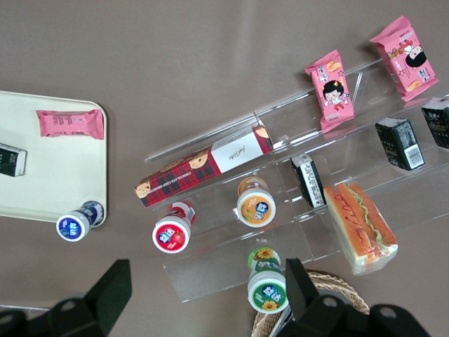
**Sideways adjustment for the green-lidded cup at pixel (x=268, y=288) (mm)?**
Right: 60 mm

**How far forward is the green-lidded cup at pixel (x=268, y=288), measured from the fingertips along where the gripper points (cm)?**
17.3 cm

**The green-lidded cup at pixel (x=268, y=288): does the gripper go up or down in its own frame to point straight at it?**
Down

